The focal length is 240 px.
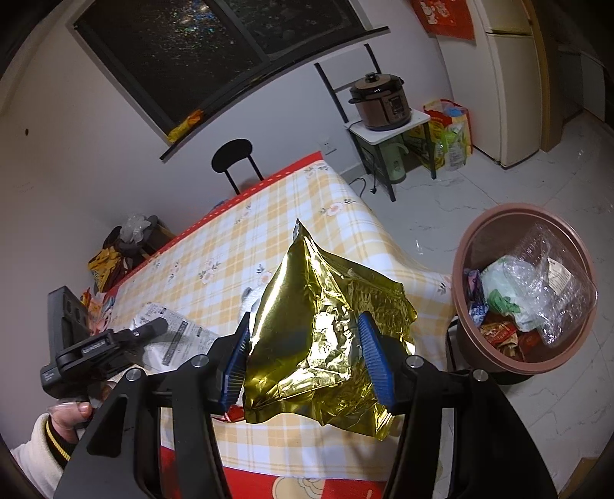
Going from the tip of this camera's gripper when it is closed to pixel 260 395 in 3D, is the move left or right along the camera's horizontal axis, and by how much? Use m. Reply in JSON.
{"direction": "left", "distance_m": 0.022}

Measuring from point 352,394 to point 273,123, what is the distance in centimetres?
141.4

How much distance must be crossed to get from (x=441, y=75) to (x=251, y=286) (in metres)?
1.79

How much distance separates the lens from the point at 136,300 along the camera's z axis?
662 millimetres

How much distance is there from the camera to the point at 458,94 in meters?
1.00

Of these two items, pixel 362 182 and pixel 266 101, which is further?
pixel 362 182

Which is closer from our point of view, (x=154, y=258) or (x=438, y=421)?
(x=438, y=421)

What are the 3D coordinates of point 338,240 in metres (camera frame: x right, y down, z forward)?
(0.047, -0.022, 0.338)

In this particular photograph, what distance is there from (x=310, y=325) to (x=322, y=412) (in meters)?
0.05

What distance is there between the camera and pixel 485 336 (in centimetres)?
28.1

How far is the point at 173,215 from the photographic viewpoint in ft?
4.79

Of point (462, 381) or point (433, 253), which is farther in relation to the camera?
point (433, 253)

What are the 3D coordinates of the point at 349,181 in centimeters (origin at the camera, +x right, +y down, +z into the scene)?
(31.3, -52.1, 159.8)

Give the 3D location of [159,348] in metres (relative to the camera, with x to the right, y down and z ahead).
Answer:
(-0.162, 0.103, 0.210)

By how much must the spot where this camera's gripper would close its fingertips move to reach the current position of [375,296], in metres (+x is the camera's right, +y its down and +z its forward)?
(0.043, -0.011, 0.014)

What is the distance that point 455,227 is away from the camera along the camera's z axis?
1032 millimetres

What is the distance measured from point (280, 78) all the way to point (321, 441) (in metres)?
1.45

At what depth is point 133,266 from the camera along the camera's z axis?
45.80 inches

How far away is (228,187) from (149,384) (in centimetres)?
153.0

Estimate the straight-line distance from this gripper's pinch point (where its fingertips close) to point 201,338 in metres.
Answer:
0.20

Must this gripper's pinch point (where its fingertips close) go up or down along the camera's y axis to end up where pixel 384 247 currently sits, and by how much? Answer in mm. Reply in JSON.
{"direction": "up", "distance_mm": 46}

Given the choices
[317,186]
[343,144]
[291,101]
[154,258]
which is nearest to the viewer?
[317,186]

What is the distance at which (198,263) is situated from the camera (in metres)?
0.55

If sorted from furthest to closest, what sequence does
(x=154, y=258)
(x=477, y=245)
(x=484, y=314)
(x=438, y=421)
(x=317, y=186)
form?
1. (x=154, y=258)
2. (x=317, y=186)
3. (x=477, y=245)
4. (x=484, y=314)
5. (x=438, y=421)

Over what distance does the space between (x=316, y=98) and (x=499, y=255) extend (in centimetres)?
126.8

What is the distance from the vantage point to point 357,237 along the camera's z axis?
31.2 centimetres

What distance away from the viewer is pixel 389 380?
6.7 cm
